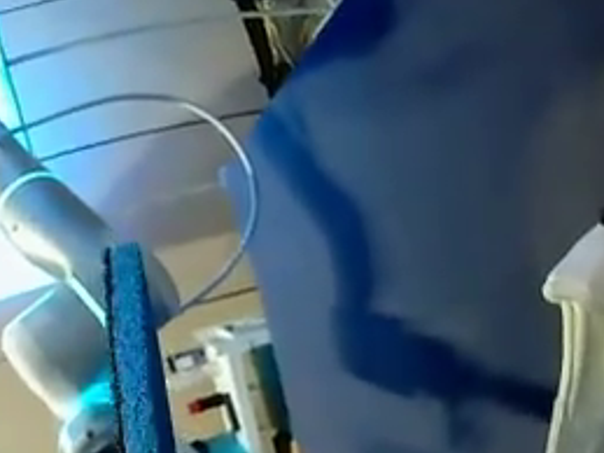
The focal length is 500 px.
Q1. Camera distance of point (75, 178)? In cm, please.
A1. From the viewpoint of this photo, point (75, 178) is 197.9 centimetres away.

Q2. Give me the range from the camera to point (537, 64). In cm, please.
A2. The estimated depth of point (537, 64) from the camera is 30.6 centimetres.

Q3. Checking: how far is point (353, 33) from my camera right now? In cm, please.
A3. In this image, the depth of point (353, 33) is roughly 49.4 centimetres.

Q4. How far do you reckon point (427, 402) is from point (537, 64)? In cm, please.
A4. From point (427, 402) to point (537, 64) it is 36.7 centimetres.

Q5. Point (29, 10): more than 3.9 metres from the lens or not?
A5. no

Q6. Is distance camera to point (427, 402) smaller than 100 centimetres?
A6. yes

